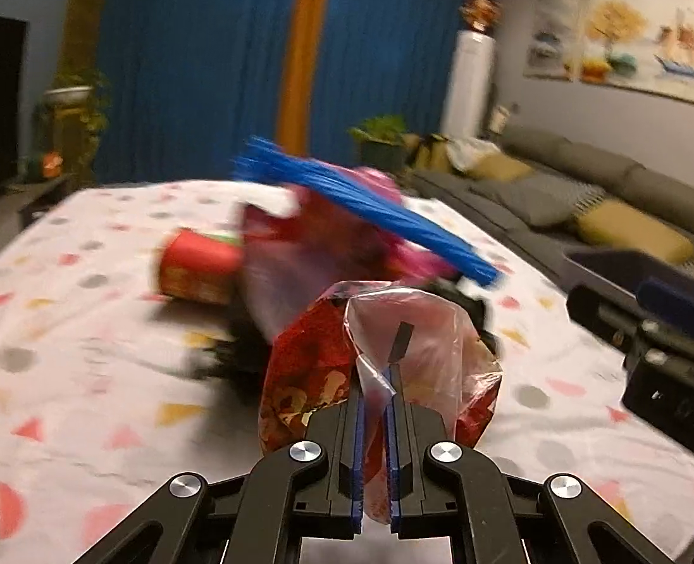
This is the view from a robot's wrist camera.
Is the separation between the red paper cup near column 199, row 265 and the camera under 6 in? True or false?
false
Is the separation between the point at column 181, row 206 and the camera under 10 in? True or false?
false
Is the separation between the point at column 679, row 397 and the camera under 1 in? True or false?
false
